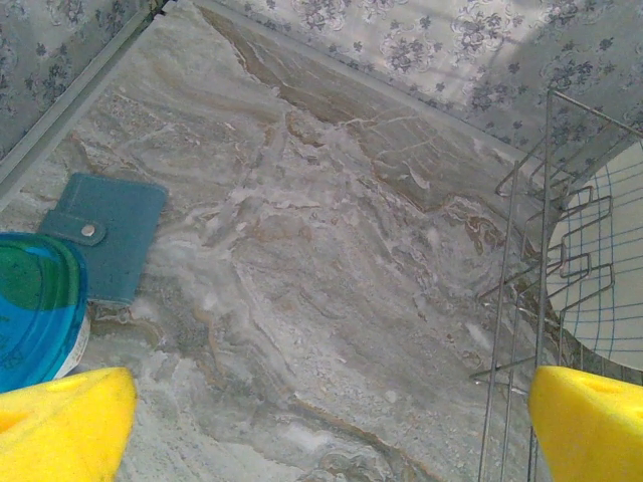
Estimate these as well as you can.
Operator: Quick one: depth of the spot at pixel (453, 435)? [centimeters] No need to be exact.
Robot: Somewhere near 35cm.
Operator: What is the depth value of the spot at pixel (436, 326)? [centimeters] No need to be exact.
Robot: It's roughly 38cm from the lens.
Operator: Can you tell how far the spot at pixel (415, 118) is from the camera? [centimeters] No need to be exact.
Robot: Roughly 49cm.
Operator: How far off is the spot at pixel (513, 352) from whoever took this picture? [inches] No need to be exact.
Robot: 15in or so.
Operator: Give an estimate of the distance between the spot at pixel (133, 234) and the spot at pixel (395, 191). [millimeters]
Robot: roughly 264mm
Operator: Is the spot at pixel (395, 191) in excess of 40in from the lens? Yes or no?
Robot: no
